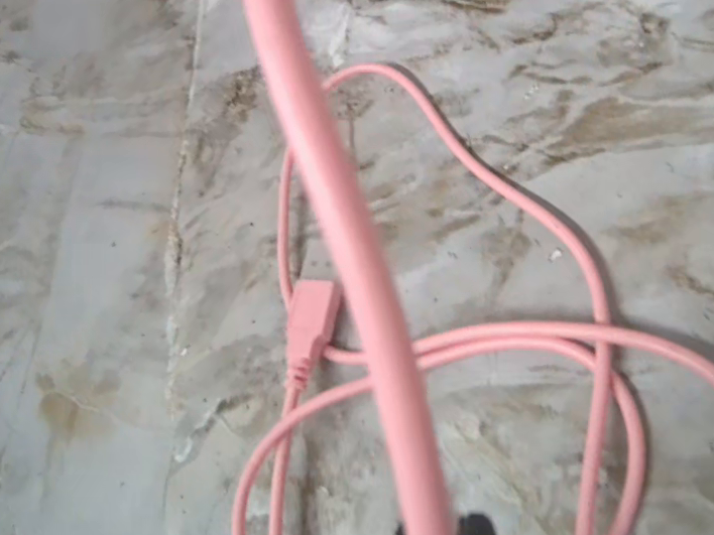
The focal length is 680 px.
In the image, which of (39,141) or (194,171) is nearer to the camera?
(194,171)

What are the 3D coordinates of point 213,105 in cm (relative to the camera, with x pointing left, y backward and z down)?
(6.8, -33.5, -7.6)

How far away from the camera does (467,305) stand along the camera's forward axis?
8.54 inches

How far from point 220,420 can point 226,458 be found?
0.01 meters

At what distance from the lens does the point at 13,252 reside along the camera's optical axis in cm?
39.0

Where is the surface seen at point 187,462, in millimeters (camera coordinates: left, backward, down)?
(58, -265, 63)

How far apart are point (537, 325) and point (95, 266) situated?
228 millimetres

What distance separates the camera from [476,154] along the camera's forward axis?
233 millimetres

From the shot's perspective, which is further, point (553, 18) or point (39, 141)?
point (39, 141)

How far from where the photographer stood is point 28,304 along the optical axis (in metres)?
0.36

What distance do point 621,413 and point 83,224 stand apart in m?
0.28

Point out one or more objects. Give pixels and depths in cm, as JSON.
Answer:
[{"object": "plug", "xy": [311, 315], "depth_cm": 24.7}]

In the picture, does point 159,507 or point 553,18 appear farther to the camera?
point 159,507

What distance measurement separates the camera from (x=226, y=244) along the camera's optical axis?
294 millimetres

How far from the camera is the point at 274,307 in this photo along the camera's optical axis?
0.27 metres

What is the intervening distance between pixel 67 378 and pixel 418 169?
0.18 metres

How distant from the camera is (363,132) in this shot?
270 mm

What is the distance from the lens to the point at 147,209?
1.100 ft
